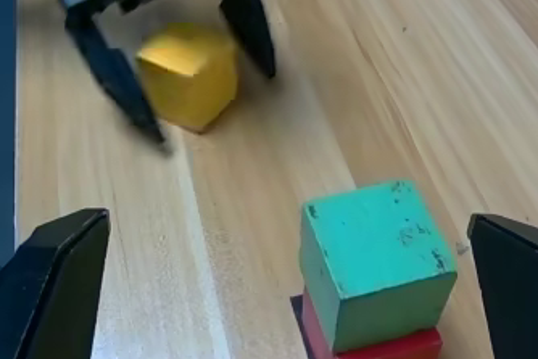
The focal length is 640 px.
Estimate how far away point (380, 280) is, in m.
0.19
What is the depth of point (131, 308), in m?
0.28
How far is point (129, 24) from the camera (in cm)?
40.3
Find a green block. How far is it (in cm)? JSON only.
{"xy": [376, 258], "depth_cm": 19.9}
